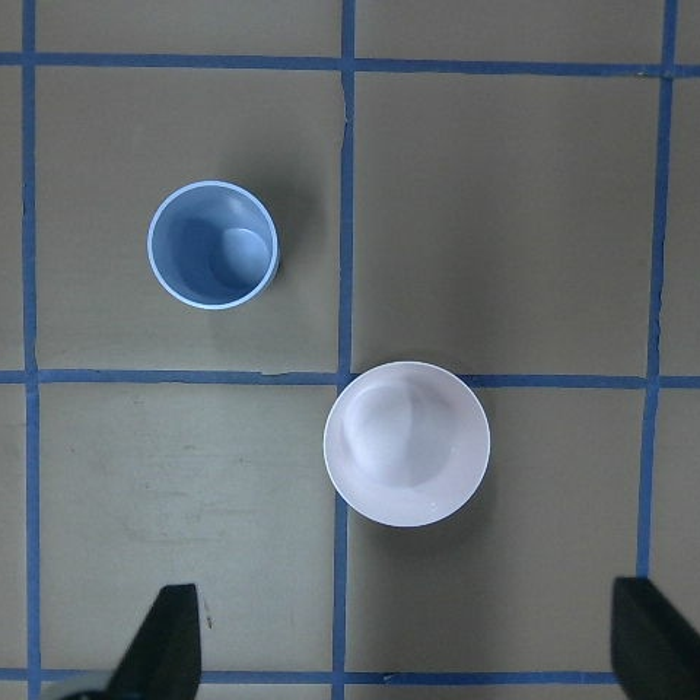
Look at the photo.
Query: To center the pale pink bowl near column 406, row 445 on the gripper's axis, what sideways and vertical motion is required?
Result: It's 1.2 inches right and 2.2 inches down in the gripper's frame.
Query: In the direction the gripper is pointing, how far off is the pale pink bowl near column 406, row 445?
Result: Roughly 14.3 inches.
